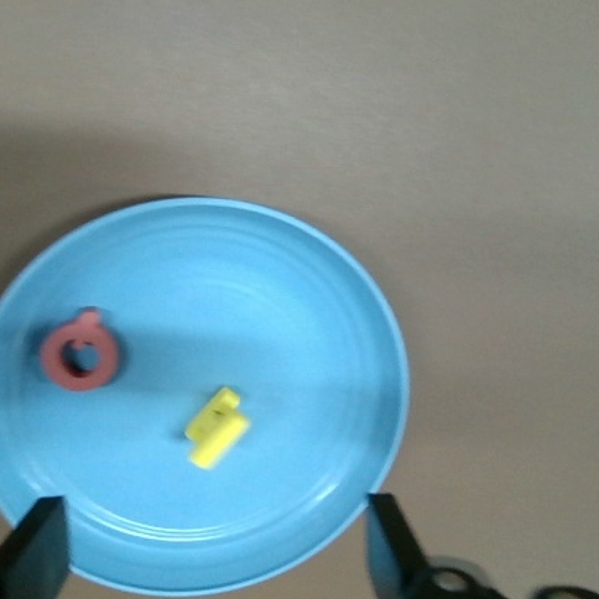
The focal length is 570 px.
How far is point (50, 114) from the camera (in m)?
0.23
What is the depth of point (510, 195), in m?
0.27
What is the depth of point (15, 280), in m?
0.25
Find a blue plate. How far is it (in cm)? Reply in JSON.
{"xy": [217, 292], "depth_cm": 25.7}
